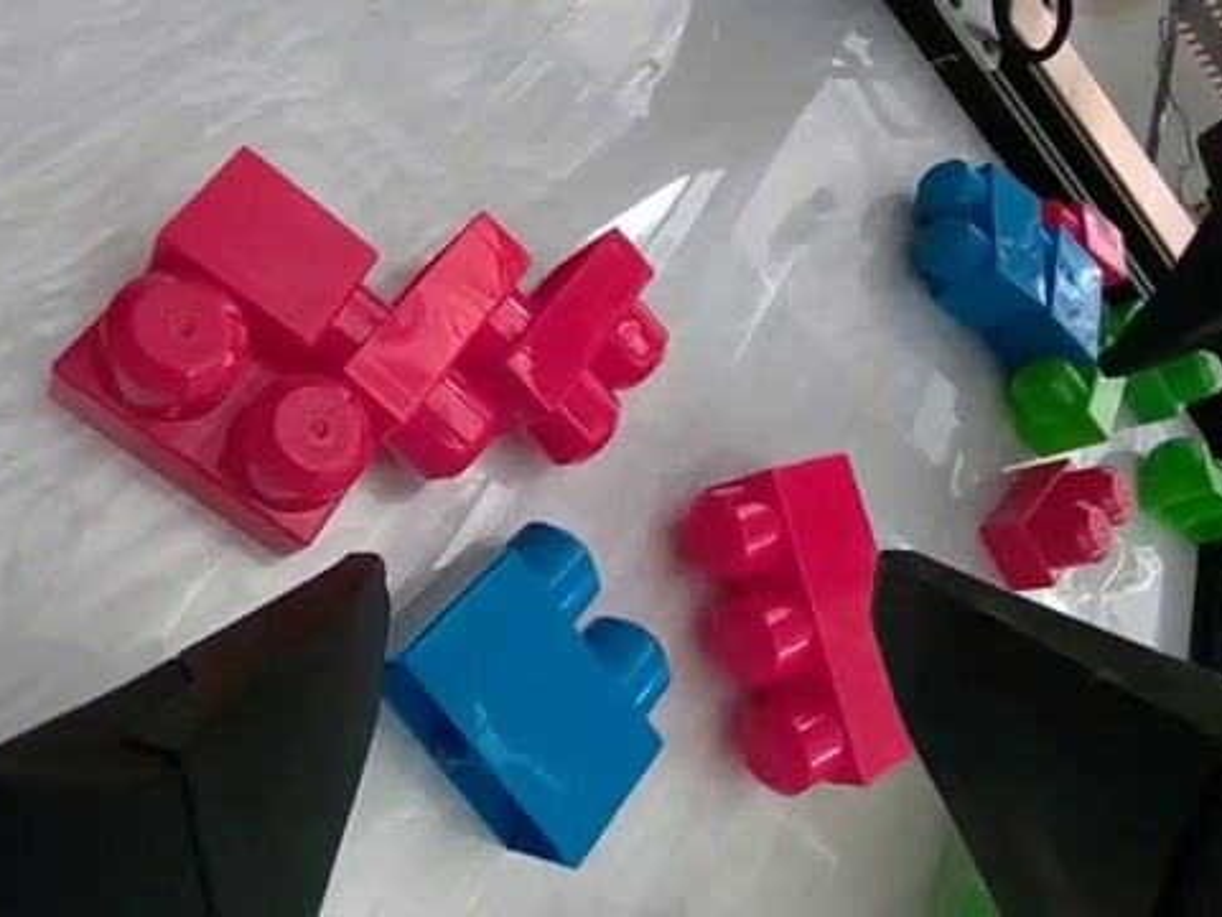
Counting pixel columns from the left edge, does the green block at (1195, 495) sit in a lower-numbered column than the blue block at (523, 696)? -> no
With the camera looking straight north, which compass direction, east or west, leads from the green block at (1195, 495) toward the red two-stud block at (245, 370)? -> west
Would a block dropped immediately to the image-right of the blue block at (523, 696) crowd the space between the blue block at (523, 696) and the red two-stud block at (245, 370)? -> no
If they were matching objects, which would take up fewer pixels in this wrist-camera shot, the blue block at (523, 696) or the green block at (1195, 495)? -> the green block
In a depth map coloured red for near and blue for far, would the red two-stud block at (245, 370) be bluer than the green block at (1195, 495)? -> no
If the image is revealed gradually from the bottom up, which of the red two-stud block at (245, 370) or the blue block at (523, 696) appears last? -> the red two-stud block
